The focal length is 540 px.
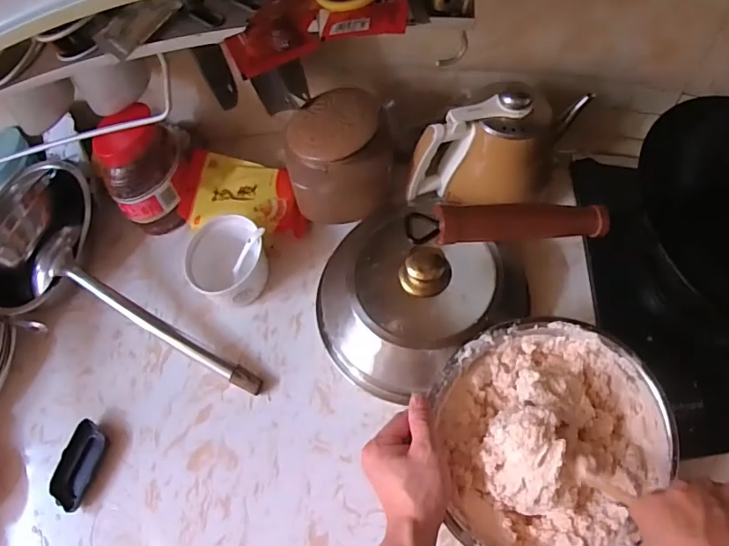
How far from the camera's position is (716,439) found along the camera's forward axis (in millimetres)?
594

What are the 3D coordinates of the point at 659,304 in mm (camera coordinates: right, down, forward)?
(335, 30, 555)

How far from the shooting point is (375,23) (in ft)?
1.311

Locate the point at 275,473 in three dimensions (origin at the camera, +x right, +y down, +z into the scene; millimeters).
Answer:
(-104, 202, 545)

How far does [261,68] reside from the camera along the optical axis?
0.405 meters

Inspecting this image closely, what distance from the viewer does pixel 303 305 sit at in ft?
2.024

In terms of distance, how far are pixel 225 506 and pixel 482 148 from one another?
476 mm

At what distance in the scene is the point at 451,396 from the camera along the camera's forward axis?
48.0cm

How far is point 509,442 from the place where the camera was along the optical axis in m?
0.415

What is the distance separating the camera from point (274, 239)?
2.146 ft

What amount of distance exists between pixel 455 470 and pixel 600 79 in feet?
1.630

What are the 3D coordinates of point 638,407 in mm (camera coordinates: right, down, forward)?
(260, 128, 460)

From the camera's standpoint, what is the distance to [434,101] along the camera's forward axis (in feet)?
2.225

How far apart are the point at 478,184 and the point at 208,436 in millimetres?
410

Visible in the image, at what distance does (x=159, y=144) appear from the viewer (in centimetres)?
60.1
